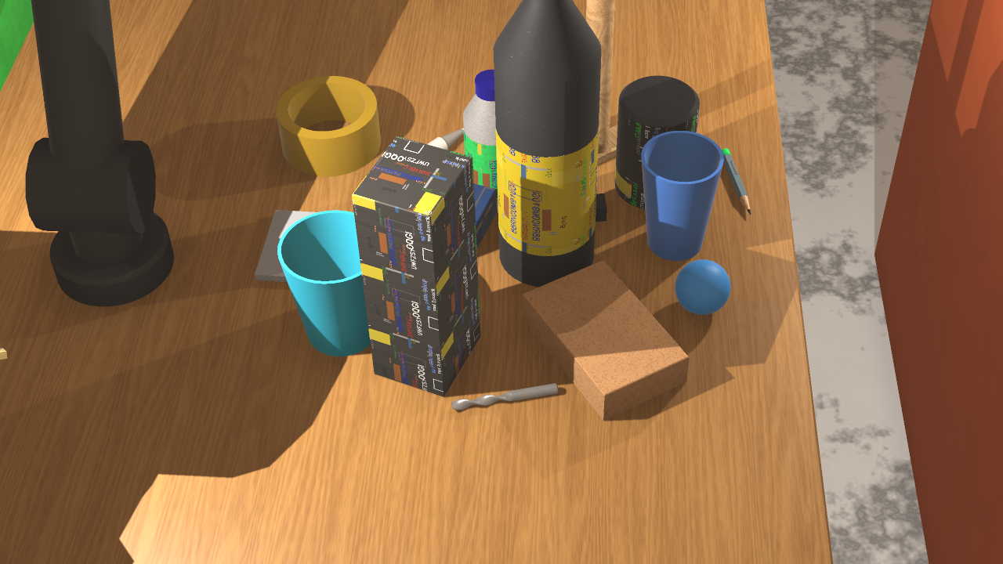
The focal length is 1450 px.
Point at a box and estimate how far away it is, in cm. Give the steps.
Location: (605, 339)
Edges: (563, 370), (644, 306)
Size in pixels = sqrt((644 - 563)^2 + (370 - 306)^2) = 103 px
Actual size: about 9.0 cm
Depth = focal length * actual size / size in pixels = 1450 * 9.0 / 103 = 126.7 cm
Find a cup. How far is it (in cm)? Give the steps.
Location: (675, 200)
Edges: (682, 131), (682, 260)
Size in pixels = 260 - 131 = 129 px
Actual size: about 11.8 cm
Depth = focal length * actual size / size in pixels = 1450 * 11.8 / 129 = 132.6 cm
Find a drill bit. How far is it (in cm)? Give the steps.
Location: (508, 396)
Edges: (452, 405), (557, 388)
Size in pixels = sqrt((557 - 452)^2 + (405 - 388)^2) = 106 px
Actual size: about 8.9 cm
Depth = focal length * actual size / size in pixels = 1450 * 8.9 / 106 = 121.7 cm
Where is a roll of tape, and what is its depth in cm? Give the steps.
Location: (326, 106)
Edges: (280, 132), (378, 120)
Size in pixels = sqrt((378 - 280)^2 + (132 - 120)^2) = 99 px
Actual size: about 9.6 cm
Depth = focal length * actual size / size in pixels = 1450 * 9.6 / 99 = 140.6 cm
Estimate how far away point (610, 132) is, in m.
1.451
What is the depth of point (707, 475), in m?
1.167
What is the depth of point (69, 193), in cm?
123.6
